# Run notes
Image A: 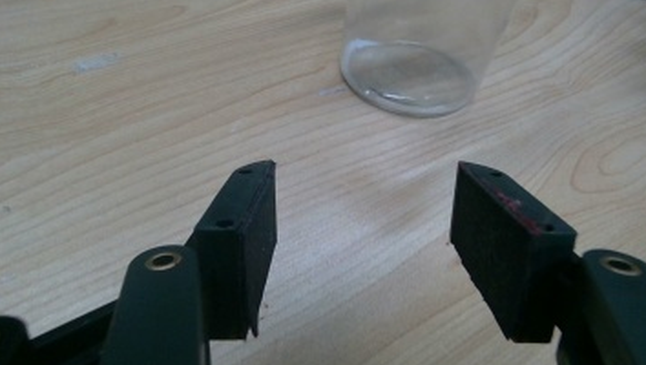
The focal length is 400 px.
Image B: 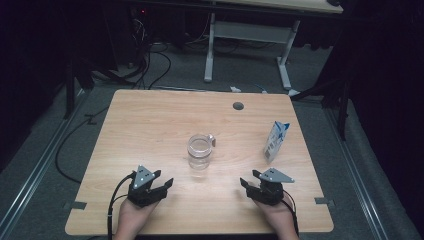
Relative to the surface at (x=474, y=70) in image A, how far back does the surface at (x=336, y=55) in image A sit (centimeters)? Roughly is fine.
5 cm
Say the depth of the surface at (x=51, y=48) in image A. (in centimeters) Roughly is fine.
21 cm
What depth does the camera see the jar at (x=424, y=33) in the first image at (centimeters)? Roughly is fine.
17 cm
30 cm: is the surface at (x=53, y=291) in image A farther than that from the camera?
no
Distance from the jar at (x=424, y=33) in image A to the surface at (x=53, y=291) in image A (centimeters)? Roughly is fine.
17 cm
